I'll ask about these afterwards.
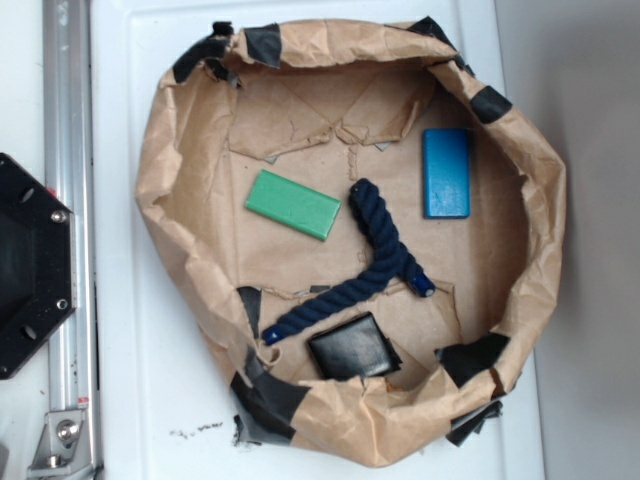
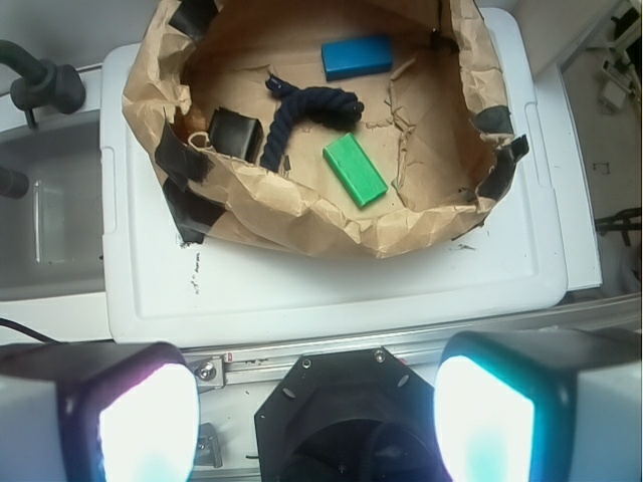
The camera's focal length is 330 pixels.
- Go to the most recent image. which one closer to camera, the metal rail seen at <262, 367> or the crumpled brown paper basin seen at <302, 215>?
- The crumpled brown paper basin.
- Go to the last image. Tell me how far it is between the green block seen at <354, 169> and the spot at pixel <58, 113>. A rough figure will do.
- ~312 millimeters
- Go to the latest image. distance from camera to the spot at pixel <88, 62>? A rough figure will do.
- The camera is 328 millimeters from the spot at pixel <88, 62>.
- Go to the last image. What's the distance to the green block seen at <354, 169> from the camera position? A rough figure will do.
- The depth is 285 millimeters.
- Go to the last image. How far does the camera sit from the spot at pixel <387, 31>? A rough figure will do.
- Approximately 298 millimeters.
